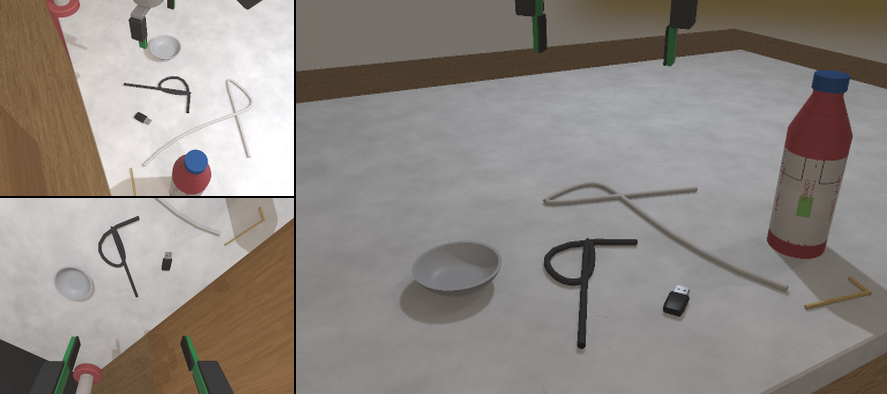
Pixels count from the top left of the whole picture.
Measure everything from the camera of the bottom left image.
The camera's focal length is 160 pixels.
(1) Which one is less far from the gripper tips: the hex key or the plug? Tell me briefly.
Solution: The plug — that one's closer.
(2) Let me know the depth of the bowl. In centimetres, please. No need to be exact. Tell me briefly.
Solution: I'd estimate 34 cm.
(3) which way to nudge the arm for the bowl, left or right
Tell me briefly.
Solution: It's left for the bowl.
